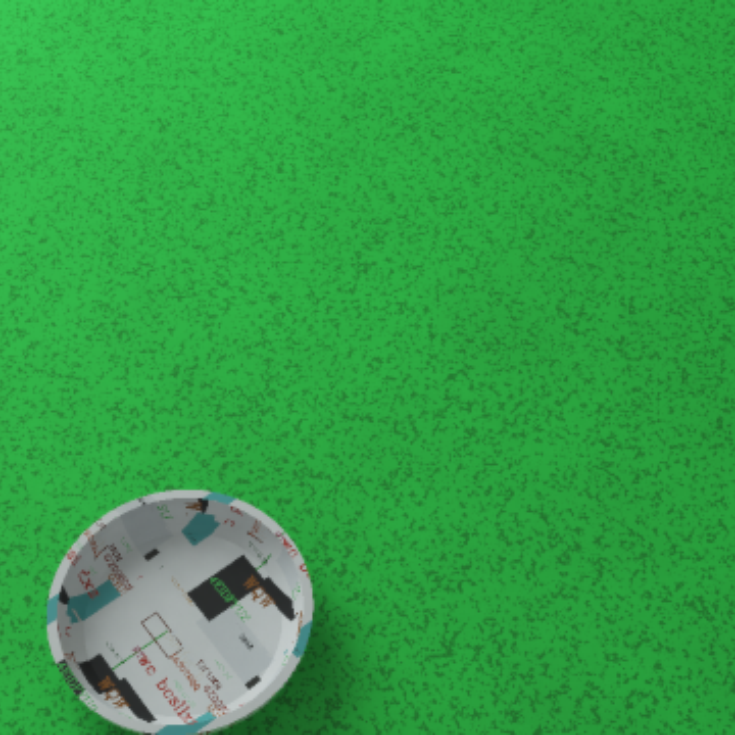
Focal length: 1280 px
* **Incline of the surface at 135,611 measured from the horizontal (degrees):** 0 deg
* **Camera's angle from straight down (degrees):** 36 deg
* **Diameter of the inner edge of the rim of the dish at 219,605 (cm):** 9.1 centimetres
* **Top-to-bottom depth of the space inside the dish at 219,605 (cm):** 1.4 centimetres
